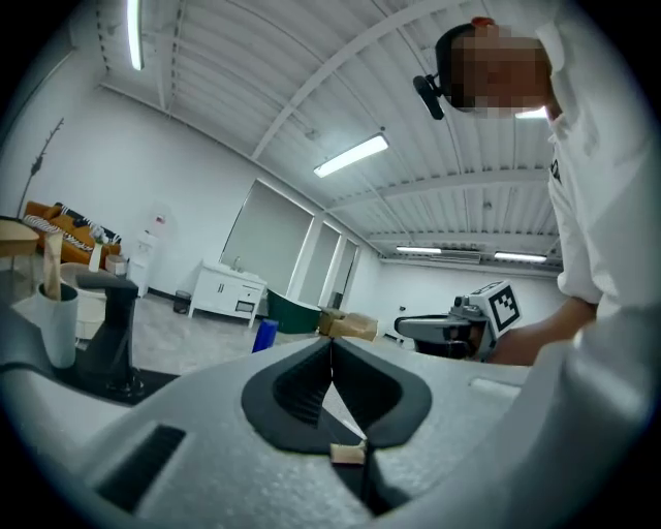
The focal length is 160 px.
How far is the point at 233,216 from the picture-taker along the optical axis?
8.260 feet

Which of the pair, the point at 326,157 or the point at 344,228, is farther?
the point at 344,228

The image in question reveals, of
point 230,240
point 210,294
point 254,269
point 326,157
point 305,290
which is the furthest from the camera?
point 305,290

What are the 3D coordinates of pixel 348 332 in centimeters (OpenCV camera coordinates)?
(33.4, 133.9, 271.8)

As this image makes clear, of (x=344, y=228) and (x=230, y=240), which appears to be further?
(x=344, y=228)

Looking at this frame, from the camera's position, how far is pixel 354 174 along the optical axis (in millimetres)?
2498

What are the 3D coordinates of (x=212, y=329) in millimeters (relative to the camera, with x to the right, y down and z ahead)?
(-1633, 956, 1742)

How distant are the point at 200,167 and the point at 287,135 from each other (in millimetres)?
1587

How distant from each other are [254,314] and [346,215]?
3165mm

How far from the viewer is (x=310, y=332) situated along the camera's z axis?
3.109 m

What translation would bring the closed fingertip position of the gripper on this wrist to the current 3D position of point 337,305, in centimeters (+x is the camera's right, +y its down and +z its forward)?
(19.8, 134.1, 455.9)

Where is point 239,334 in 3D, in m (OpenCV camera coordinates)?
(-1.334, 1.085, 1.955)

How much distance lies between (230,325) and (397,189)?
350.5cm

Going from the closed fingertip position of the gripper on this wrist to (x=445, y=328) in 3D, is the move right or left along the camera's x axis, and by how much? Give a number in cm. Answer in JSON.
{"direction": "right", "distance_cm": 14.5}

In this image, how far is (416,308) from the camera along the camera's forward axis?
438.0cm

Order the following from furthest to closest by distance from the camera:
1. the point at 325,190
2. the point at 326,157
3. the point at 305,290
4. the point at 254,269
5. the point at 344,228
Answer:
the point at 344,228 > the point at 305,290 > the point at 325,190 > the point at 254,269 > the point at 326,157

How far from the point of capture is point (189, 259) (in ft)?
6.722

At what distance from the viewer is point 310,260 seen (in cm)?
380.3

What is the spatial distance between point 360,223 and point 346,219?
0.479 metres

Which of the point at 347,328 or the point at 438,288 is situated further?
the point at 438,288

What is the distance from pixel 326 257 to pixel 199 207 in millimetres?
3065

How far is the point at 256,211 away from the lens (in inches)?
111.27

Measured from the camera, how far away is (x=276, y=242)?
10.448ft

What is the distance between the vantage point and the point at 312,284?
3.922m

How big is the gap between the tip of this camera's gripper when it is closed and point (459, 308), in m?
0.224

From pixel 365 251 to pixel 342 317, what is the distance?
247.7 cm

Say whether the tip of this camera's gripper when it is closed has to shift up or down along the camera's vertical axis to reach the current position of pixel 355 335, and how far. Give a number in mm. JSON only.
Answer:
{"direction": "down", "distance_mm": 1298}
